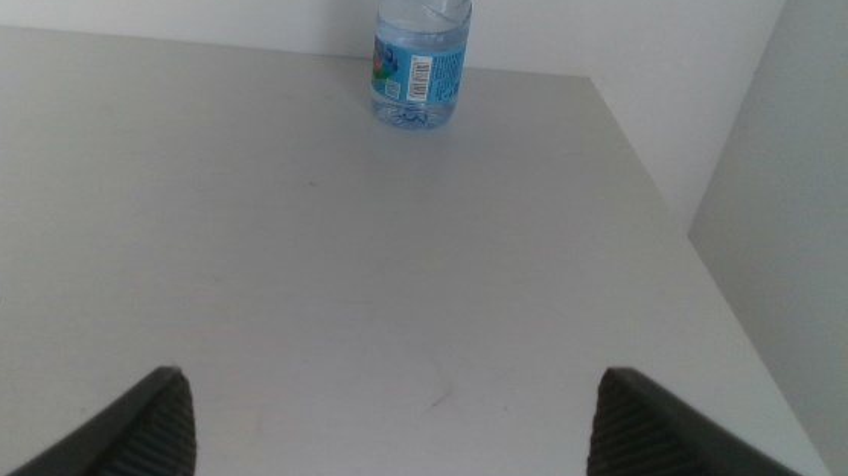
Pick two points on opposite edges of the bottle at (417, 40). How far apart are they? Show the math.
Physical size ≈ 6.2 cm
Edges: (376, 37), (464, 45)
Size in pixels = √((464 - 376)² + (45 - 37)²) = 88 px
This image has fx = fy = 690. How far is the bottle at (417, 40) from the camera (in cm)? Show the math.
Distance = focal length · physical size / size in pixels = 690 · 6.2 / 88 = 48.6 cm
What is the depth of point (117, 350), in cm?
32.1
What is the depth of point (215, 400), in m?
0.302
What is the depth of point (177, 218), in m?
0.409
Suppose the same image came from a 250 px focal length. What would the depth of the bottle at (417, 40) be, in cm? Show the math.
Distance = focal length · physical size / size in pixels = 250 · 6.2 / 88 = 17.6 cm
